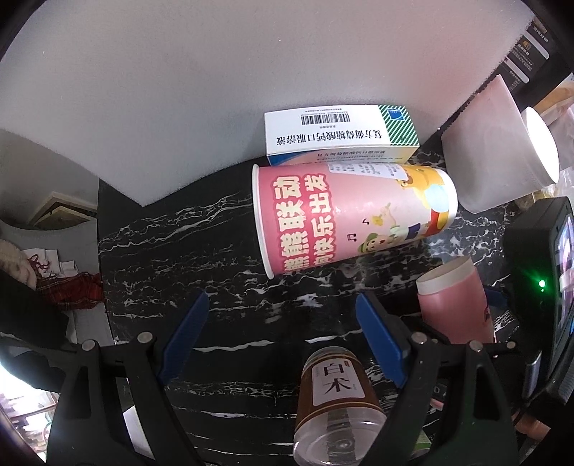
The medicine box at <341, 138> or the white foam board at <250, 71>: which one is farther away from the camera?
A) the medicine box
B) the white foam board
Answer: A
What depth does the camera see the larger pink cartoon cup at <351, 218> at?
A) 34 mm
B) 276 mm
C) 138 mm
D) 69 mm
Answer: C
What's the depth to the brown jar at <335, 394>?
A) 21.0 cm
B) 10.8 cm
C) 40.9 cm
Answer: B
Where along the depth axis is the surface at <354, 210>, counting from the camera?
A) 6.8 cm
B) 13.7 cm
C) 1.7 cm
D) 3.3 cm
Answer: B
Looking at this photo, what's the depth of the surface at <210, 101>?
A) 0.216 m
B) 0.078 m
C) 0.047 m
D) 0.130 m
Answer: D
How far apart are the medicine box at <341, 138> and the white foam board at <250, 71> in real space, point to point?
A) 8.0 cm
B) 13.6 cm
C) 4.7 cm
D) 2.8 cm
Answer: A
